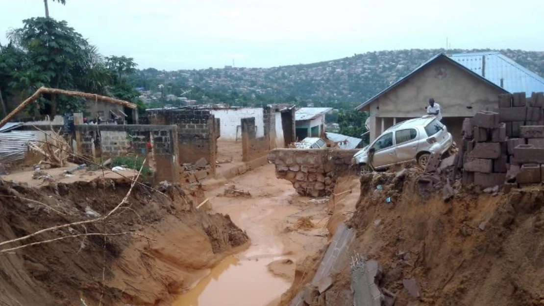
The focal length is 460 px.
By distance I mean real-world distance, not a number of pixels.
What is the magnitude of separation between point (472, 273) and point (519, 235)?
0.66 m

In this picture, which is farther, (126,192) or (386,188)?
(126,192)

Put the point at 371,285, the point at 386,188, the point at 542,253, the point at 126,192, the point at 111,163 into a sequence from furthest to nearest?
1. the point at 111,163
2. the point at 126,192
3. the point at 386,188
4. the point at 371,285
5. the point at 542,253

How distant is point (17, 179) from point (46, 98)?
42.4ft

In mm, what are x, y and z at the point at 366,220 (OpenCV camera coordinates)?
(1508, 1073, 7375)

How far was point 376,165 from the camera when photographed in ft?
43.9

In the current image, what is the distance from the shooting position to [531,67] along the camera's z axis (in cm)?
4341

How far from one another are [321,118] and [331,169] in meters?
21.0

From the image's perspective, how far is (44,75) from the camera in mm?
24141

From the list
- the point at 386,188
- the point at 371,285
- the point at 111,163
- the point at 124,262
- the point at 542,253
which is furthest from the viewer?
the point at 111,163

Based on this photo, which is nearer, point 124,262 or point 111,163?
point 124,262

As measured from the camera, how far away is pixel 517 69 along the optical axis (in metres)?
17.6

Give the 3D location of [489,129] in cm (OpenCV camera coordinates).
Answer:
(272, -30, 579)

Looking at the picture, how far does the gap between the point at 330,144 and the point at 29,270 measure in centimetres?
2465

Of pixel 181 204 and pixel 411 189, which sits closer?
pixel 411 189

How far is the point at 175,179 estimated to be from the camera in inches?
685

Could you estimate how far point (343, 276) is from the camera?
6473 millimetres

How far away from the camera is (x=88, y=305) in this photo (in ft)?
25.8

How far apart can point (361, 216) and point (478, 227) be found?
7.67 feet

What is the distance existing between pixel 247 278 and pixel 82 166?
8881 mm

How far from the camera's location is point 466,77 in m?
16.8

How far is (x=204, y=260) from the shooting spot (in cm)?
1119

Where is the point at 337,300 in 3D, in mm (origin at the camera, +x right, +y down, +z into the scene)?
(868, 1958, 6125)
